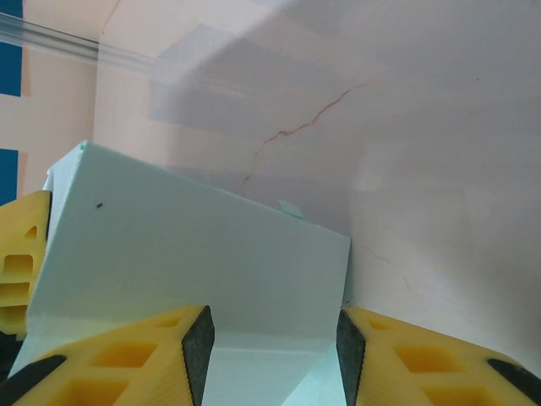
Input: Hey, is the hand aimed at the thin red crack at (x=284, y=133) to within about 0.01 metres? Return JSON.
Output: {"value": false}
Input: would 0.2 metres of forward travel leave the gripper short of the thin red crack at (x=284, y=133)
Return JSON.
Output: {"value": false}
